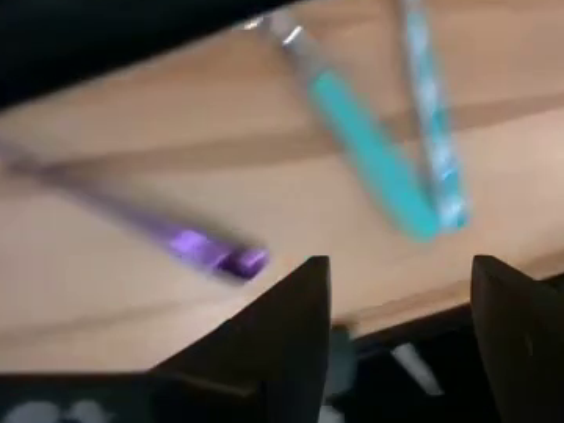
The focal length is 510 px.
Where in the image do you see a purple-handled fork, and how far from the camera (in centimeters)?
(154, 224), 22.7 centimeters

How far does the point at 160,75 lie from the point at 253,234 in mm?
85

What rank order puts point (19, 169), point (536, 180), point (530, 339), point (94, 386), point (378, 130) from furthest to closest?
point (536, 180)
point (378, 130)
point (19, 169)
point (530, 339)
point (94, 386)

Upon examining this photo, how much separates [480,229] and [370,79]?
128 mm

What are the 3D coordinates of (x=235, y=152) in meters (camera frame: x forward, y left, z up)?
(0.218, 0.019, 0.025)

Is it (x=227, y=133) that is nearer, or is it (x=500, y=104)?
(x=227, y=133)

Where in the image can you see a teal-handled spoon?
[361, 154]

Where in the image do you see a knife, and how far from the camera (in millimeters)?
[428, 124], 235 millimeters

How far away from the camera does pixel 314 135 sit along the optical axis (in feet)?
0.736

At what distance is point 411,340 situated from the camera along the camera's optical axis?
326mm

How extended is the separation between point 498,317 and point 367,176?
0.536 feet

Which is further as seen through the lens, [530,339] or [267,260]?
[267,260]

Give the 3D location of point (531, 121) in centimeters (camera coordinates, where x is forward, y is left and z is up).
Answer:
(25.6, -13.5, 4.9)

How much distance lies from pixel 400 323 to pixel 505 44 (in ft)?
0.581

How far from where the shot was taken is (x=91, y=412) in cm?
3.8

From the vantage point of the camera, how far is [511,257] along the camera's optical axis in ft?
1.030

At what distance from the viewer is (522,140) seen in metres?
0.261

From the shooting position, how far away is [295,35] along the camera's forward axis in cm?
19.8

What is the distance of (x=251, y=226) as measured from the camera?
0.794ft

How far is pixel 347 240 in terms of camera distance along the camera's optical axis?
0.264 metres
